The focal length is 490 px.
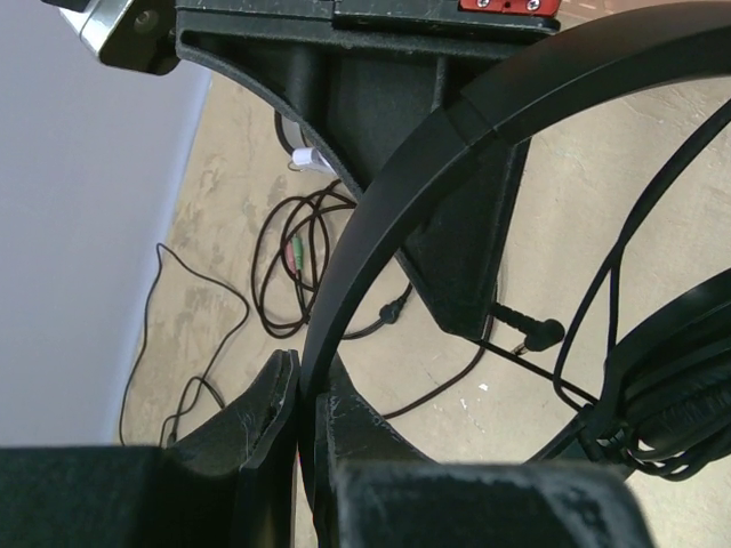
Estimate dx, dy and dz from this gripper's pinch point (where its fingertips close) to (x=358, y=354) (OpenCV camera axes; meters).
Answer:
(0.009, 0.049, 0.310)

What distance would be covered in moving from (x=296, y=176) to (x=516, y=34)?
438 millimetres

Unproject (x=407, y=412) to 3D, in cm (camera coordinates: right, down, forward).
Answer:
(3.5, 11.9, 42.2)

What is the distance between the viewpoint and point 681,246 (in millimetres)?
328

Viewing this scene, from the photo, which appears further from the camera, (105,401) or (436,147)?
(105,401)

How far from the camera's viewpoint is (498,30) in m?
0.108

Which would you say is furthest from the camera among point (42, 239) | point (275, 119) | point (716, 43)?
point (42, 239)

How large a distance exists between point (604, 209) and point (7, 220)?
1.948 ft

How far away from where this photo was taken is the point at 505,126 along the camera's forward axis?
0.272ft

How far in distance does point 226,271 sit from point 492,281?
47.9 centimetres

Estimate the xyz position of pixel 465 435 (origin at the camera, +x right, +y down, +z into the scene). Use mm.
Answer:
(78, 128, 392)

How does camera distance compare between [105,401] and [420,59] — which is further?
[105,401]

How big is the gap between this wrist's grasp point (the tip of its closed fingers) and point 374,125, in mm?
71

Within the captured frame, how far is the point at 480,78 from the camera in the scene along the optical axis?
3.63 inches

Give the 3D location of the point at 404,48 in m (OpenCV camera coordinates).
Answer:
(0.009, -0.054, 0.119)

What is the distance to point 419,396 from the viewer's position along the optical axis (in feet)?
1.370

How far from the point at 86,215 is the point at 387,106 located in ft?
1.890

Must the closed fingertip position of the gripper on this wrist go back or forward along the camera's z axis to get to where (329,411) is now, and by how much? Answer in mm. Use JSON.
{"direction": "back", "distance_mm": 54}

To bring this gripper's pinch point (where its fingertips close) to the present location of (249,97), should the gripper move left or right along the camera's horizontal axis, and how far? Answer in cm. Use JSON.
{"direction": "left", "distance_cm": 12.5}

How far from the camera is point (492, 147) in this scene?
0.277ft

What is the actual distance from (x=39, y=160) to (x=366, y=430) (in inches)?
23.67

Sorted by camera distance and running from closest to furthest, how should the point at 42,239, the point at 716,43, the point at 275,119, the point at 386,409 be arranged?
1. the point at 716,43
2. the point at 386,409
3. the point at 275,119
4. the point at 42,239

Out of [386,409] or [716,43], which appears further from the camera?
[386,409]

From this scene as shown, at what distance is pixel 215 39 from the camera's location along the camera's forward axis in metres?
0.135

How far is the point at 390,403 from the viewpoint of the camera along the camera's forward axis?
0.433 metres

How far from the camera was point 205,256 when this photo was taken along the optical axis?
0.601m

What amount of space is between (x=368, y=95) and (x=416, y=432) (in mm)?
337
